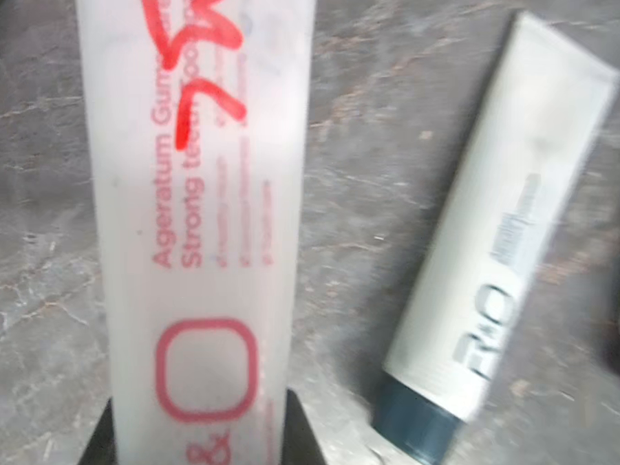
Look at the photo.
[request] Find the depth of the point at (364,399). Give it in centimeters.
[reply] 20.3
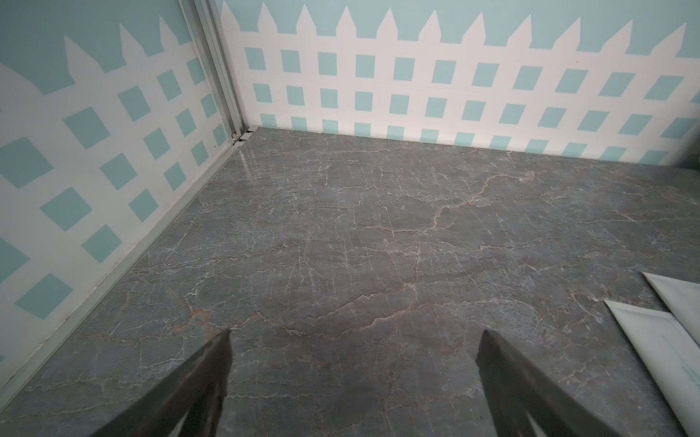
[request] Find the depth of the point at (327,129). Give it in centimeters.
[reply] 45.0
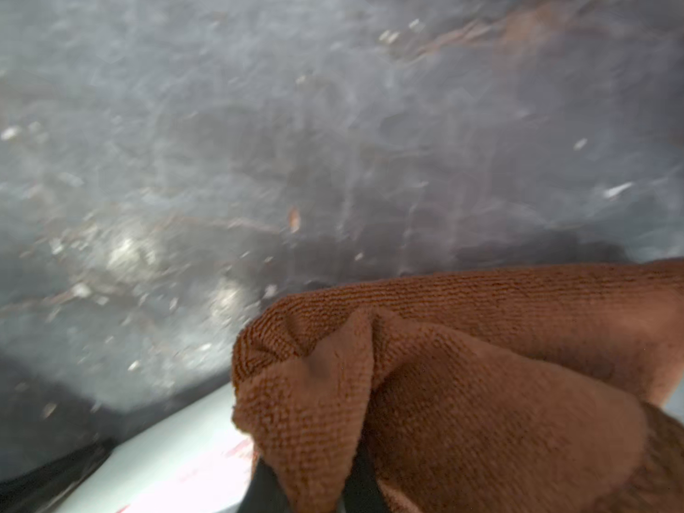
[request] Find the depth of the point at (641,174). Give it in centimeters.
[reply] 10.4
